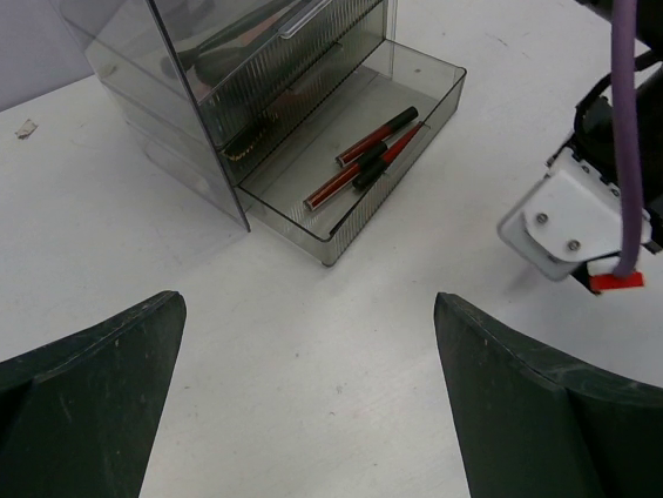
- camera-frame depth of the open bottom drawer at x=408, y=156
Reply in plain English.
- The open bottom drawer at x=408, y=156 sits about 446 mm away.
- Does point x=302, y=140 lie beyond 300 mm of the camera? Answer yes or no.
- yes
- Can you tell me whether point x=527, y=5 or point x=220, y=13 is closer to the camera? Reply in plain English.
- Looks like point x=220, y=13.
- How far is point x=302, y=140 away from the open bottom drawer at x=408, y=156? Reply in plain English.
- About 111 mm apart.
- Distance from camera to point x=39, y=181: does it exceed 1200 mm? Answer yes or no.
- no
